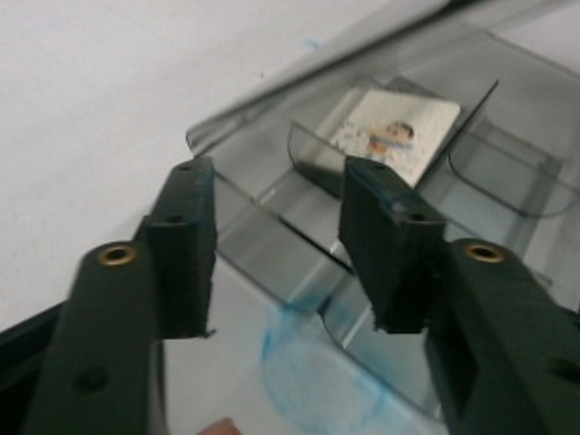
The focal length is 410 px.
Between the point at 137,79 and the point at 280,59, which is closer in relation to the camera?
the point at 137,79

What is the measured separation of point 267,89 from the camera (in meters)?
0.237

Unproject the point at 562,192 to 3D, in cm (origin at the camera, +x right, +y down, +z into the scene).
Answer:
(14.6, -1.4, 23.0)

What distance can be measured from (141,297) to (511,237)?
7.43 inches

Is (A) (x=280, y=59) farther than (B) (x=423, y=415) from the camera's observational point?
Yes

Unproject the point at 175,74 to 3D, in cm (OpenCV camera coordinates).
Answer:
(-6.6, -8.3, 23.0)

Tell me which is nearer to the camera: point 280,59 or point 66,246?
point 66,246

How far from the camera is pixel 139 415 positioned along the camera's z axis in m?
0.045

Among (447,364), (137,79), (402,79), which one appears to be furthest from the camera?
(402,79)

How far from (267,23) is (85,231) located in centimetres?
19.9

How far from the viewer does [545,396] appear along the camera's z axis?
0.050 meters

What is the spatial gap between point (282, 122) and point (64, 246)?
12.5 centimetres

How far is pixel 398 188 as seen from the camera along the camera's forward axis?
0.298 feet

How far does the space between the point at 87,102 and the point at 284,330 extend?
15.3cm

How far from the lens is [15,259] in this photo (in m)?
0.145

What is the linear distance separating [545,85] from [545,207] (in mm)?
128

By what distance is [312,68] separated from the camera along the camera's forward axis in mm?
259

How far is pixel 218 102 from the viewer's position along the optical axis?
0.222 metres

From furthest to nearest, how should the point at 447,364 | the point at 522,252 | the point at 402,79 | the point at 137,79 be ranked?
the point at 402,79
the point at 137,79
the point at 522,252
the point at 447,364

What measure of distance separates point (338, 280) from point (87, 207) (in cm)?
10.9

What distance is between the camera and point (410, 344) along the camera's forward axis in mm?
157

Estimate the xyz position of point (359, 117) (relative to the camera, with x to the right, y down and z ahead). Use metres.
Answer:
(0.033, -0.049, 0.202)

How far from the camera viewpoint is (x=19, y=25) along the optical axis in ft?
0.757
